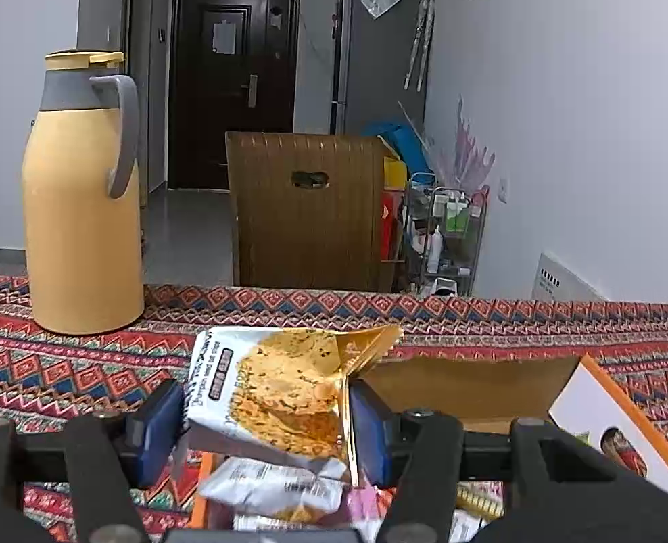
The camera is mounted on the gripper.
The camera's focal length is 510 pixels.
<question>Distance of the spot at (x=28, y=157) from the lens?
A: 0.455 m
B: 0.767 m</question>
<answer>A</answer>
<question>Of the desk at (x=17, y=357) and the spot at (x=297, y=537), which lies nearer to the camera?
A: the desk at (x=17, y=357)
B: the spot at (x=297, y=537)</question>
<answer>B</answer>
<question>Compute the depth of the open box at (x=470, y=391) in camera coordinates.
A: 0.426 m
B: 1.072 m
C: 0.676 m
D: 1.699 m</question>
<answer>A</answer>
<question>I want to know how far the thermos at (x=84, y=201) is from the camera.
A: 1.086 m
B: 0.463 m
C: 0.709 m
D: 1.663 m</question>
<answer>B</answer>
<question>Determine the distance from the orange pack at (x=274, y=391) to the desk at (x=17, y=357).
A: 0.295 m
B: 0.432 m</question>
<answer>B</answer>
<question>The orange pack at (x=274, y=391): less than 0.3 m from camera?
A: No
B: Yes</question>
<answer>B</answer>
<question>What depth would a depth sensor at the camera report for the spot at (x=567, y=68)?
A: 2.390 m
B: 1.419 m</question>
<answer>B</answer>
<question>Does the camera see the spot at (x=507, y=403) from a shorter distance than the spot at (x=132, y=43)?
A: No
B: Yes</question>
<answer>B</answer>
